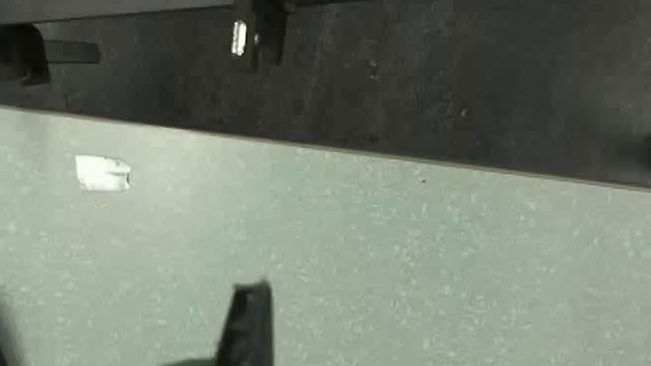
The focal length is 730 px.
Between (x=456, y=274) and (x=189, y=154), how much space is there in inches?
8.19

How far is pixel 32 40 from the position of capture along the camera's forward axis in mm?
521

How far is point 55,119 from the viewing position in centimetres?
52.7

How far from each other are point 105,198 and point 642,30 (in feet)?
3.557

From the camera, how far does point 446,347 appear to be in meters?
0.528

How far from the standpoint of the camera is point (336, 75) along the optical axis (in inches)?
53.65

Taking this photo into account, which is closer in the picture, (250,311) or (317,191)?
(250,311)

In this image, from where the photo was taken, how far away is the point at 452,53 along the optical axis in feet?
4.383

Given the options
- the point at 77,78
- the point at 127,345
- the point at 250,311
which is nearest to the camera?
the point at 250,311

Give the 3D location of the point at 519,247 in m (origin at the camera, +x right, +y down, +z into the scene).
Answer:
(0.135, 0.045, 0.509)

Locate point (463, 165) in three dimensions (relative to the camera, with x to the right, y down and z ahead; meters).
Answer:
(0.096, -0.012, 0.508)

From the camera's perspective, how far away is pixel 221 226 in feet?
1.733

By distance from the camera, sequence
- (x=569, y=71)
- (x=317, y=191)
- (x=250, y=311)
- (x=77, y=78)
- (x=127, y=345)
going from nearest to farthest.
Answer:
(x=250, y=311) < (x=317, y=191) < (x=127, y=345) < (x=569, y=71) < (x=77, y=78)

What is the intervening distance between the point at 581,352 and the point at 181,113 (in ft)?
3.374

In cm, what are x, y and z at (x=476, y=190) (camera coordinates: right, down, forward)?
(10.4, 0.5, 50.6)

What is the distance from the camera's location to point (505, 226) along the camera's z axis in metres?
0.508

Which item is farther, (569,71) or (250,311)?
(569,71)

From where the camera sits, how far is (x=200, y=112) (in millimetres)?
1400

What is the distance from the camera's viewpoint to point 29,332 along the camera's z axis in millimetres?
558

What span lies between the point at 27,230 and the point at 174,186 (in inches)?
4.71

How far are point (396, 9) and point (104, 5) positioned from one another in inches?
36.40

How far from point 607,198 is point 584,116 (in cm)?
89.1
